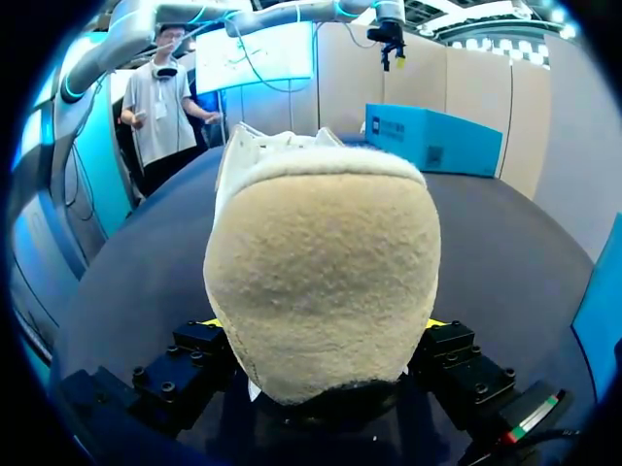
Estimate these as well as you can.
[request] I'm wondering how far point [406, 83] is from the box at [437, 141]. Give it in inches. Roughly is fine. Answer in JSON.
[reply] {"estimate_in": 77}
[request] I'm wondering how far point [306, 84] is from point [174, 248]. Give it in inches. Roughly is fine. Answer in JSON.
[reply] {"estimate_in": 77}
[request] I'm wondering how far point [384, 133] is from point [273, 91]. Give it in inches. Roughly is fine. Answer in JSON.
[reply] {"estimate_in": 63}
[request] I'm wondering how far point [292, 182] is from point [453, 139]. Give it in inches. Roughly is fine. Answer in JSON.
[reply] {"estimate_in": 19}
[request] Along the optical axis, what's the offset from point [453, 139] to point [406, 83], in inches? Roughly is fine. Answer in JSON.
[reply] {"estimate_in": 47}
